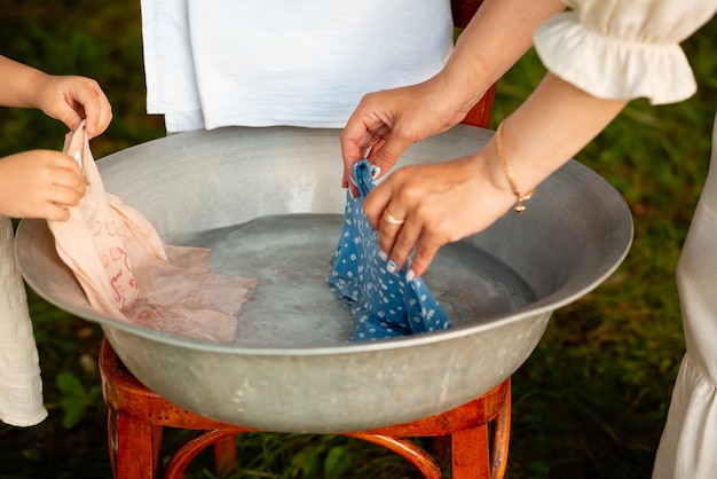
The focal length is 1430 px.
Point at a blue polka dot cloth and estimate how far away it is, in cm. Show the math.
Position in the image: (376, 283)
Opposite edges: (355, 166), (401, 334)
Apparent size = √((401 − 355)² + (334 − 166)²) = 174 px
Actual size ≈ 17.2 cm
Depth = focal length × actual size ÷ apparent size = 1430 × 17.2 ÷ 174 = 141.4 cm
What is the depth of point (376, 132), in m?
1.540
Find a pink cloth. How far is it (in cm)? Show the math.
Position in the image: (142, 264)
Opposite edges: (64, 151), (231, 339)
Apparent size = √((231 − 64)² + (339 − 151)²) = 251 px
Actual size ≈ 25.2 cm
Depth = focal length × actual size ÷ apparent size = 1430 × 25.2 ÷ 251 = 143.6 cm
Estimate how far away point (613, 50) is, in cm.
117.5
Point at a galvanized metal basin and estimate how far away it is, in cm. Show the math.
Position in the image: (337, 369)
Opposite edges: (21, 268), (593, 287)
Apparent size = √((593 − 21)² + (287 − 268)²) = 572 px
Actual size ≈ 52.7 cm
Depth = focal length × actual size ÷ apparent size = 1430 × 52.7 ÷ 572 = 131.8 cm
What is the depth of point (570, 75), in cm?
116.8
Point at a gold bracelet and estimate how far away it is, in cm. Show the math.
Position in the image: (510, 173)
Opposite edges: (498, 125), (524, 210)
Apparent size = √((524 − 498)² + (210 − 125)²) = 89 px
Actual size ≈ 8.3 cm
Depth = focal length × actual size ÷ apparent size = 1430 × 8.3 ÷ 89 = 133.4 cm
